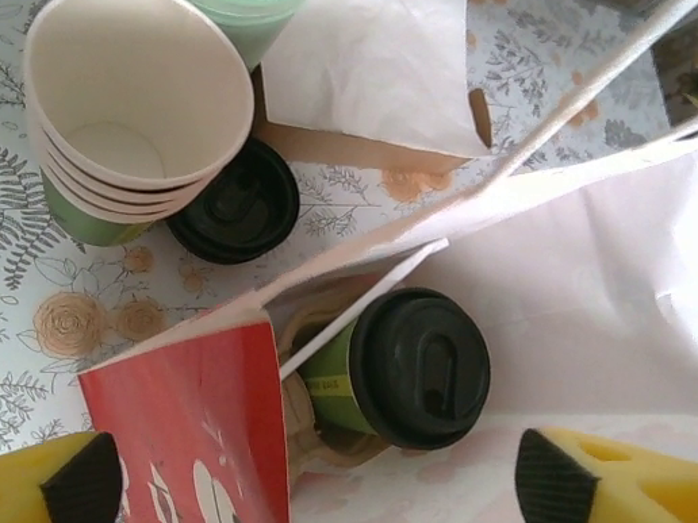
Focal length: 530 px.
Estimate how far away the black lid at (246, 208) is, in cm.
37.0
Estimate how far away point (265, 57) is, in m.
0.377
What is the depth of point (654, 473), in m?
0.072
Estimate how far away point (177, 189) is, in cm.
22.0
